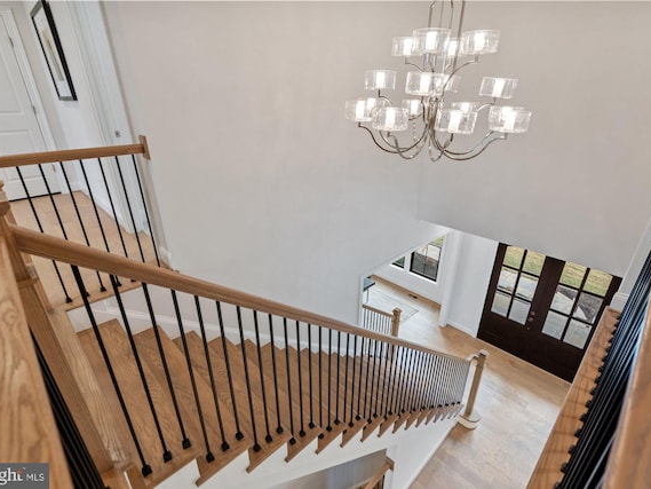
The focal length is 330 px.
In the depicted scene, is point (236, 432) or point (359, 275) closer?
point (236, 432)

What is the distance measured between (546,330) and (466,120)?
4712 mm

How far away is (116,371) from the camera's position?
2063mm

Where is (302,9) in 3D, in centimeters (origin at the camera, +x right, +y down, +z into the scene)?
(-18, -183, 260)

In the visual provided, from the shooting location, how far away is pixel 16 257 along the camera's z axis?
808 mm

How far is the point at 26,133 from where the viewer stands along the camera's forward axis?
13.1 feet

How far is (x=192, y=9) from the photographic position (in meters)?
2.12

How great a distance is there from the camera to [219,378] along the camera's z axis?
7.83ft

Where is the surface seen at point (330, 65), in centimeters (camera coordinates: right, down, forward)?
(4, -157, 293)

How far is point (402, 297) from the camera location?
7.27m

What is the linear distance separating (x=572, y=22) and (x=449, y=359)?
3465mm

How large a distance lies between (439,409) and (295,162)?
3236 millimetres

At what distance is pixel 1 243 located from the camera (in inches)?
28.2

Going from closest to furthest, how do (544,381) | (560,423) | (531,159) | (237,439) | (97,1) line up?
(560,423)
(237,439)
(97,1)
(531,159)
(544,381)

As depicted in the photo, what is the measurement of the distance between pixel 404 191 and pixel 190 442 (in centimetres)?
366

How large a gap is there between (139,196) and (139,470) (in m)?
2.16

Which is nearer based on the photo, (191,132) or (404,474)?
(191,132)

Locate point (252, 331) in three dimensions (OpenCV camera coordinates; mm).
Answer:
(-730, 869, 3355)

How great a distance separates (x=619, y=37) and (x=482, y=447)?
4.59 m

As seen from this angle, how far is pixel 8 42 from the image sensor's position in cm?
369

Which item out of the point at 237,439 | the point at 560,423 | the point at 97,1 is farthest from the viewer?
the point at 97,1

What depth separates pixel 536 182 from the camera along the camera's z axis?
357 centimetres

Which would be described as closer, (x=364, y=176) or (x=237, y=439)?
(x=237, y=439)
